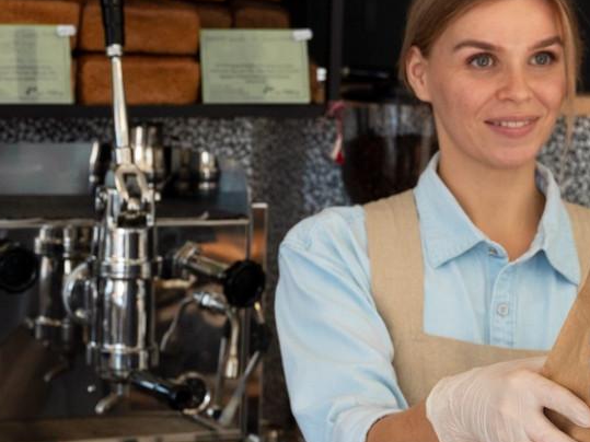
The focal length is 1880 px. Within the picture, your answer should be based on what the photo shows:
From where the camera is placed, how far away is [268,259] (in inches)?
108

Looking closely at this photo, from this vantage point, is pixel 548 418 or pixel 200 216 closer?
pixel 548 418

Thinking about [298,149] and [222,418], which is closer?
[222,418]

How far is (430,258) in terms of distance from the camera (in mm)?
1835

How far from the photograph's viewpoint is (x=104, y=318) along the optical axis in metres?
2.14

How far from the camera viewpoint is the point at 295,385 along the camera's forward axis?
1.77m

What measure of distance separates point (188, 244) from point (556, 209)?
0.54 metres

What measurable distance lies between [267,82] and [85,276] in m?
0.41

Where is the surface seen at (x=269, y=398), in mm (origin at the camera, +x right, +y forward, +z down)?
(-38, 2821, 267)

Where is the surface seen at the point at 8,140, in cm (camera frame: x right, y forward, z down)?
(-39, 259, -11)

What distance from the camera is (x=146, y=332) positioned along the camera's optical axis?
7.06 feet

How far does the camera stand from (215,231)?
2.28 metres

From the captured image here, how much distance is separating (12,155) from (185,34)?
28cm

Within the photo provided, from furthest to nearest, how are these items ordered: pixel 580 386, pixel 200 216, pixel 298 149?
pixel 298 149, pixel 200 216, pixel 580 386

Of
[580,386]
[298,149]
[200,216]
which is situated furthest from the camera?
[298,149]

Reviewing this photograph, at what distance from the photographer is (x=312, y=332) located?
177 cm

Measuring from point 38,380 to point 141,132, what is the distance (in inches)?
14.2

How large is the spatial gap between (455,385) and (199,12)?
1.07 m

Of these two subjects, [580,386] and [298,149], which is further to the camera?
[298,149]

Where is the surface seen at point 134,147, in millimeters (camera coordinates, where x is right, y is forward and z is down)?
(-205, 2394, -94)

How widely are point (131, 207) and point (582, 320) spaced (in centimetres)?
93

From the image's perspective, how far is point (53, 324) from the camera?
2244 millimetres

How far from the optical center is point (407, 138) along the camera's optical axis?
8.20 feet
